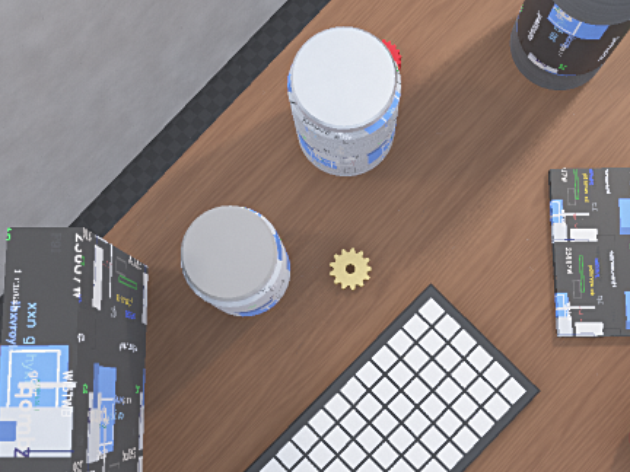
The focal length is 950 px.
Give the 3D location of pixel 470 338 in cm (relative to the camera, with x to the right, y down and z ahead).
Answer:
(13.2, 8.8, 80.9)

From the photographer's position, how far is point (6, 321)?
2.087 ft

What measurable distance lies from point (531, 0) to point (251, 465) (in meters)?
0.45

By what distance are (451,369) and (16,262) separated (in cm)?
37.0

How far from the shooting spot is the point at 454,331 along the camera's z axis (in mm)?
811

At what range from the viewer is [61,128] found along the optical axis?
59.11 inches

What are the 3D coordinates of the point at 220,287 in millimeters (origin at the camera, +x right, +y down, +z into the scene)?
(-71, 39, 723)

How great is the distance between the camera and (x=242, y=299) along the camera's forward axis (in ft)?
2.39

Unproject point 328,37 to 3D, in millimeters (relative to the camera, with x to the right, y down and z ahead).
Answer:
(10, -151, 718)

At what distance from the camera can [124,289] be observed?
76.1 cm

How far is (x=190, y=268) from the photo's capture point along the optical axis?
727 mm

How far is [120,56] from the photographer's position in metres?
1.48

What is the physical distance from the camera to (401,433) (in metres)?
0.80

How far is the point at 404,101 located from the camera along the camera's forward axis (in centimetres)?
86.3

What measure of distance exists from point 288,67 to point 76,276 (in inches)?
12.81

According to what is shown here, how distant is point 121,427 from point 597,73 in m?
0.52
